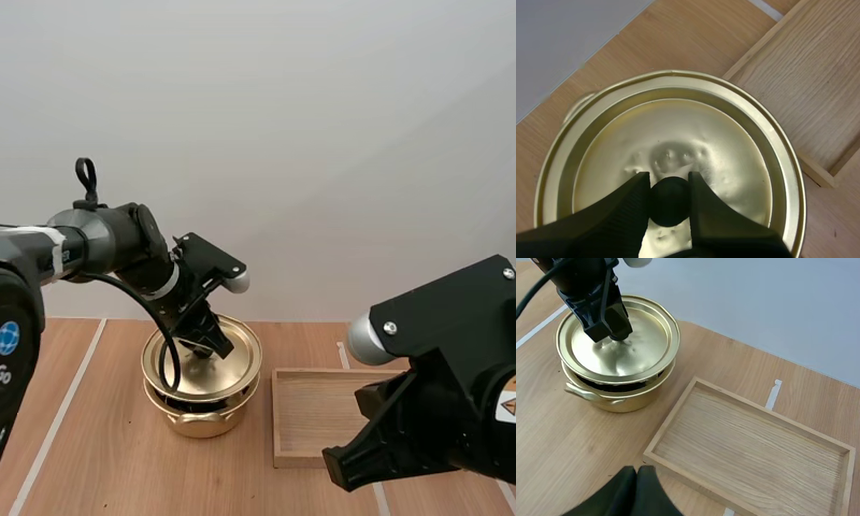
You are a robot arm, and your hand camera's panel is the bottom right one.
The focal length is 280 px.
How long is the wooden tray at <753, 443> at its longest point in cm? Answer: 25.9 centimetres
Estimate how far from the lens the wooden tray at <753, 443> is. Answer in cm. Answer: 40.1 centimetres
